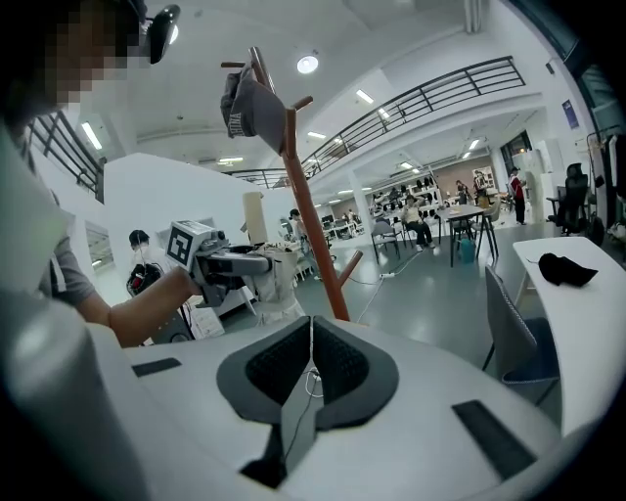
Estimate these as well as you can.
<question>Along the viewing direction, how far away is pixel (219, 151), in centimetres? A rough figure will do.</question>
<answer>around 531 cm</answer>
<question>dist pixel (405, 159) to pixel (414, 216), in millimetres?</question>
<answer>around 2864 mm</answer>
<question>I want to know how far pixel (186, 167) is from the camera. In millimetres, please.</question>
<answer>around 2032 mm</answer>
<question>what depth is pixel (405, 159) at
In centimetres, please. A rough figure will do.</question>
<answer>around 419 cm</answer>
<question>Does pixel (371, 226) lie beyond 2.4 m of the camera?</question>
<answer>yes</answer>
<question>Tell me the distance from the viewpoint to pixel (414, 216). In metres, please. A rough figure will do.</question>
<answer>around 2.85 m</answer>
